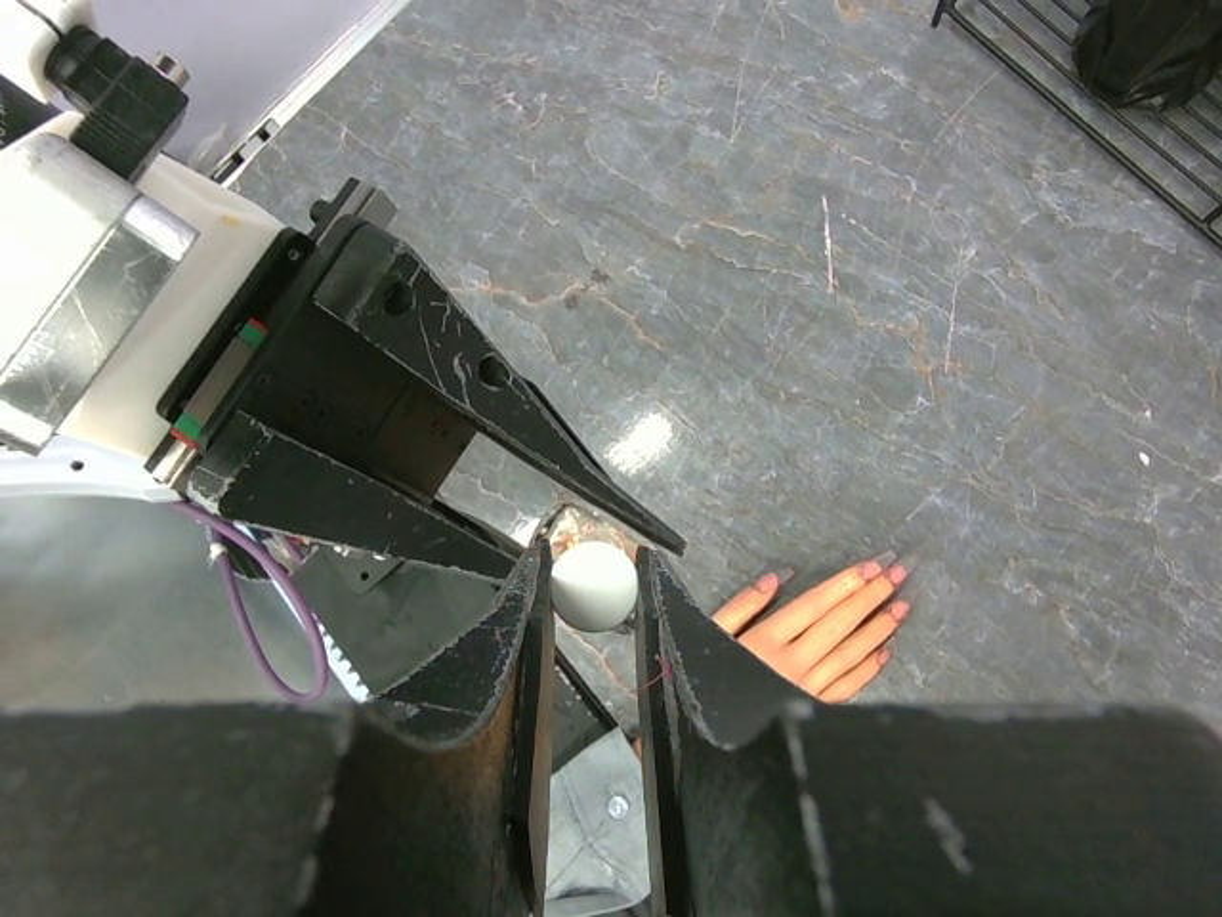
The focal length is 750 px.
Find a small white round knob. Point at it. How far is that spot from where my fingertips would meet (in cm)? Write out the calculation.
Where the fingertips would meet: at (597, 564), depth ≈ 14.9 cm
Small white round knob: at (592, 574), depth ≈ 12.6 cm
Ahead = object depth - fingertip depth = 12.6 - 14.9 = -2.3 cm
Right of the fingertips ≈ -0.1 cm
Down from the fingertips ≈ -0.2 cm
Distance = √(ahead² + right² + down²) = √((-2.3)² + (-0.1)² + (-0.2)²) = 2.3 cm
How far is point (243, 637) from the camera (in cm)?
54.1
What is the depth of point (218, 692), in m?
0.54
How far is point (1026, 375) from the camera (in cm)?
46.0
